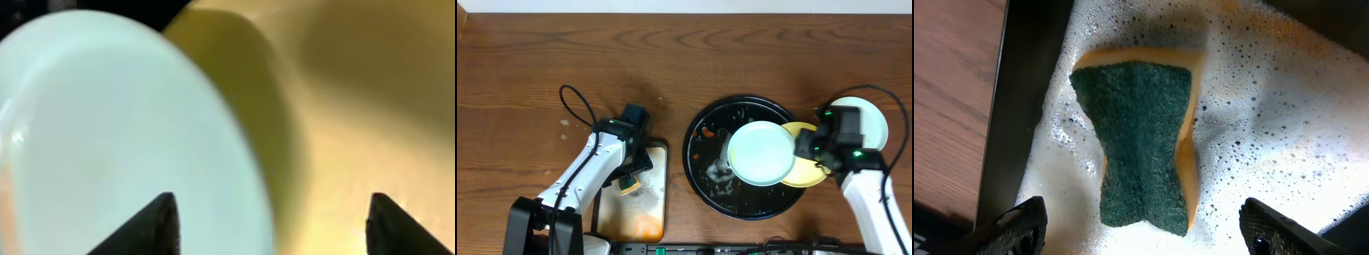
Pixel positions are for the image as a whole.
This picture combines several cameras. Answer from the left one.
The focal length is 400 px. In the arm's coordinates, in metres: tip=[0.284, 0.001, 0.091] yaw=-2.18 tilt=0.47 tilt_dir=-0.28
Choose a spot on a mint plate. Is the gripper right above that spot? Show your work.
Mint plate: at (102, 158)
Where the gripper would land: (300, 159)
Error right in the image ≈ -0.100 m
Error up in the image ≈ -0.002 m
Image right, in the arm's axes = (cos(yaw), sin(yaw)) = (cos(-2.18), sin(-2.18)) = (-0.572, -0.820)
Image up, in the arm's axes = (-sin(yaw), cos(yaw)) = (0.820, -0.572)
Move = error right × image right + error up × image up = -0.100 × (-0.572, -0.820) + (-0.002) × (0.820, -0.572) = (0.056, 0.083) m
Target = tip + move = (0.284, 0.001) + (0.056, 0.083) = (0.340, 0.084) m
Distance to move = √(0.056² + 0.083²) = 0.100 m
Lined up (within 0.02 m)? 0.100 ≥ 0.02, so no
